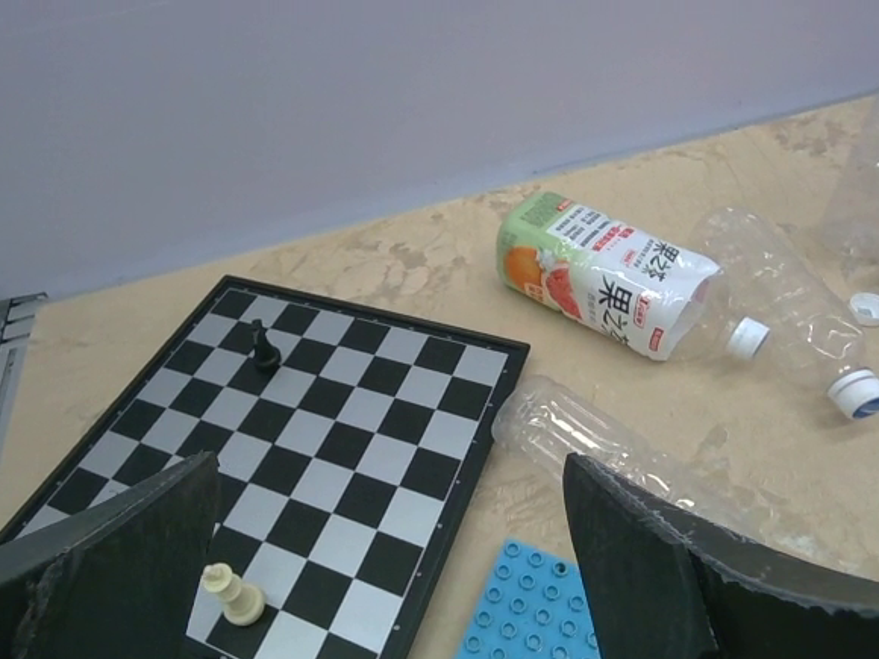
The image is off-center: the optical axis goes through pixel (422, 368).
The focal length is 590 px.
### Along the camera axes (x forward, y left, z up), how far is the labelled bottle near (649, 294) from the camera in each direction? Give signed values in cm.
44.6, -17.2, 5.6

